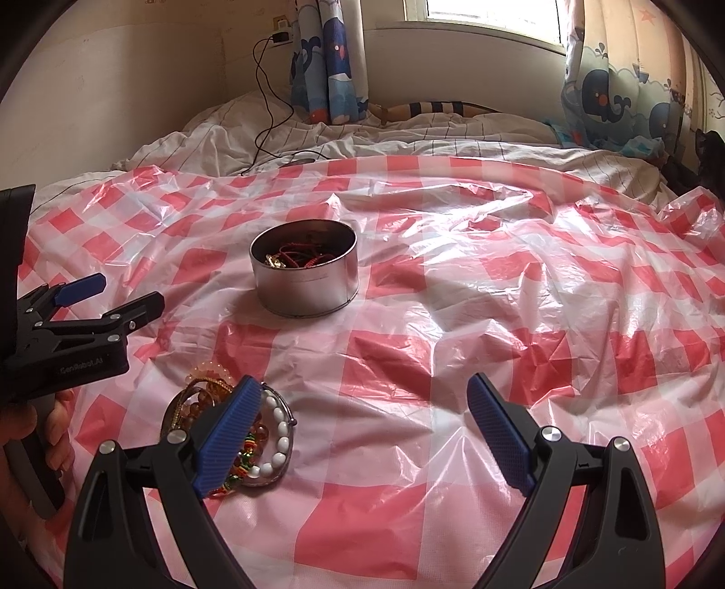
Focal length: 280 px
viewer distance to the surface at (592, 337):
16.2 cm.
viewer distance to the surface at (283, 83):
78.3 cm.
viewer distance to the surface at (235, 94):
83.0 cm.
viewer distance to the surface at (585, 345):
16.0 cm.
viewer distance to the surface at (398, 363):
17.7 cm.
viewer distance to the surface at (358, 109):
73.1 cm.
